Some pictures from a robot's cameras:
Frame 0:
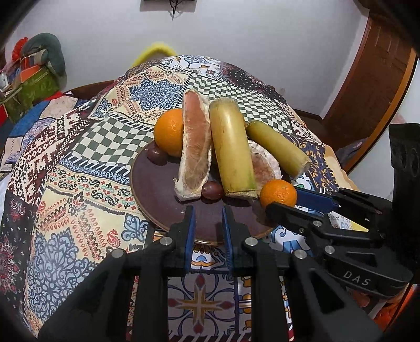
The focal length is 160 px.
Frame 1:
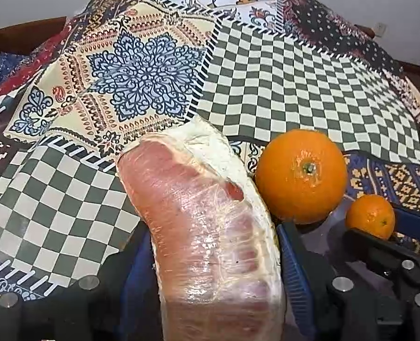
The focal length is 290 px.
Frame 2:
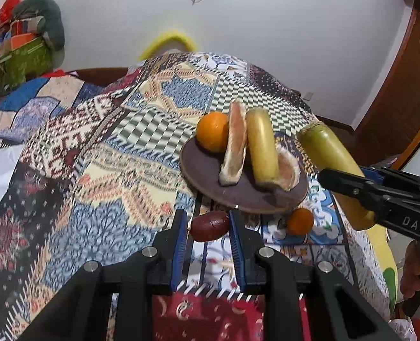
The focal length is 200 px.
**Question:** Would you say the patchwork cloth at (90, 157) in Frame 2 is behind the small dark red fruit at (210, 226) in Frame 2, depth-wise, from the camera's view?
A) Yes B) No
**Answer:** A

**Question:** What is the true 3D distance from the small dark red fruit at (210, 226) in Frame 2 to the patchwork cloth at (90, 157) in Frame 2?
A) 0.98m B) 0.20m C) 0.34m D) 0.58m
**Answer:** B

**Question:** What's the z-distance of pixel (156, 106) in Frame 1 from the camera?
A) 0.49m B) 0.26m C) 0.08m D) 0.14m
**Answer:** B

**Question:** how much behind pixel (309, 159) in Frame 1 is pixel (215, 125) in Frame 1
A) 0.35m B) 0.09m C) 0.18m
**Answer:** B

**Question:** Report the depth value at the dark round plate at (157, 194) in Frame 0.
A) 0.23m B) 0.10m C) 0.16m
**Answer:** C

